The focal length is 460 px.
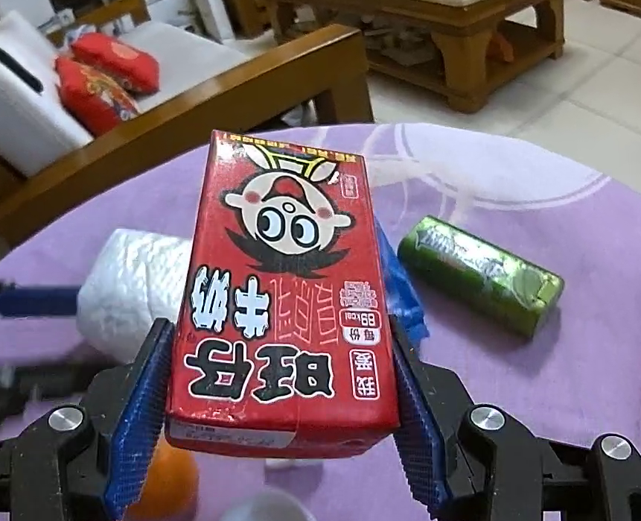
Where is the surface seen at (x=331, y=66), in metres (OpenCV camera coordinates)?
(0.029, -0.394, 0.887)

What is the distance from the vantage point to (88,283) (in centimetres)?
17.1

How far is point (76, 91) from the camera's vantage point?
2.824ft

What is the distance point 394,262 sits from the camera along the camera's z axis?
20.8 centimetres

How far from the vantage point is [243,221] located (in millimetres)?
120

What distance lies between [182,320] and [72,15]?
10.472 feet

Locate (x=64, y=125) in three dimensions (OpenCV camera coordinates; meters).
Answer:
(-0.502, -0.262, 0.780)

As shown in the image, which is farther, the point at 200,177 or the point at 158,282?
the point at 200,177

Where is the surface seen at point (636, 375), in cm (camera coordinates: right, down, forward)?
(13.7, 5.2, 16.1)

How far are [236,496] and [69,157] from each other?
0.808 meters

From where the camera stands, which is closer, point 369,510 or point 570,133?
point 369,510

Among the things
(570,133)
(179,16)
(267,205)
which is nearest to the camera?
(267,205)

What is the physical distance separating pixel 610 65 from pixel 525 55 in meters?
0.490

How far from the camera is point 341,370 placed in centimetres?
10.3

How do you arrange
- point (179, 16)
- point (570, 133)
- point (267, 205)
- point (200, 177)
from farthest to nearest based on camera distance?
point (179, 16) > point (570, 133) > point (200, 177) > point (267, 205)

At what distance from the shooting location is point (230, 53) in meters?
1.465

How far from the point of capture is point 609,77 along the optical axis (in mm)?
1579

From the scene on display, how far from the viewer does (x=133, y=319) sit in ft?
0.537

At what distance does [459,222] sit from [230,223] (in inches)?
6.23

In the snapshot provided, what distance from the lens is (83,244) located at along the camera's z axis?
0.298 meters

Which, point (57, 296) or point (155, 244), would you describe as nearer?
point (155, 244)

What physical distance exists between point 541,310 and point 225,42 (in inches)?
112.84

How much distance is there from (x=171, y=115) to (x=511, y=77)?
137.5 centimetres
